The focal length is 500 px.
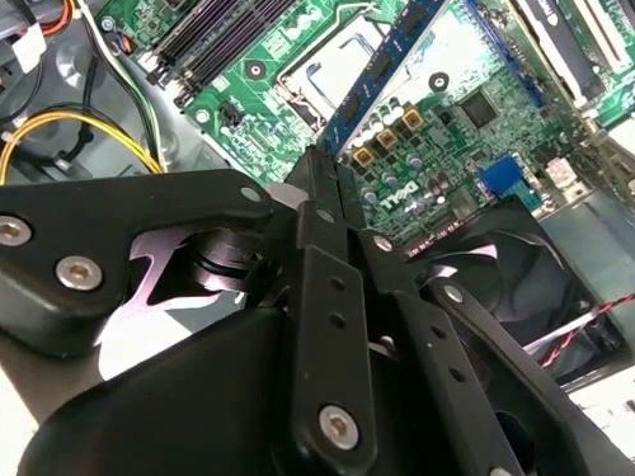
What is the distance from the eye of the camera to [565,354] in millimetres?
214

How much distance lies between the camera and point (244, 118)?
30.0 centimetres

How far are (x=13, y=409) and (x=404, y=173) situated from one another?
28.3 centimetres

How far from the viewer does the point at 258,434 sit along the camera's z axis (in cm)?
6.7

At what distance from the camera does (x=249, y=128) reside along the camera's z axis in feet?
1.00

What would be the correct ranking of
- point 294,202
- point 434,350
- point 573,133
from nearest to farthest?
point 434,350 → point 294,202 → point 573,133

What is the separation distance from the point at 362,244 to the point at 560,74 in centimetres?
15.4

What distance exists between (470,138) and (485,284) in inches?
4.17

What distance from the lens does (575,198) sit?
297mm

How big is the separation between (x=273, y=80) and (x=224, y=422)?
0.820ft

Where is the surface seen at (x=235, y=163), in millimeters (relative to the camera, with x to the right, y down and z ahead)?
(-53, -48, 320)

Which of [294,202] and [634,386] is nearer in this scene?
[294,202]

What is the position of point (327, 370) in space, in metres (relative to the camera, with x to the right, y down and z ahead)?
(0.001, 0.019, 0.073)

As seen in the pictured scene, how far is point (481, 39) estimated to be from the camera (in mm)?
279

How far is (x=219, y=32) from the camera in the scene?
0.881ft

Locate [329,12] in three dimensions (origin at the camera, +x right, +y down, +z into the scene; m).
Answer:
(0.006, -0.123, 0.267)

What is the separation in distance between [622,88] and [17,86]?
35.9cm

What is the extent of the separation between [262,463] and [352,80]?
25.1 cm

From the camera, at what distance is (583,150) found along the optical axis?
0.891 feet

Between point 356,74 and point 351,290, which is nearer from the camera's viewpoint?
point 351,290

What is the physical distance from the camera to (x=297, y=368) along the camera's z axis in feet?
0.23

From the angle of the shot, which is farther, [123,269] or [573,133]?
[573,133]

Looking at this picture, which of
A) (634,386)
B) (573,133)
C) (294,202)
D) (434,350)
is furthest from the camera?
(573,133)
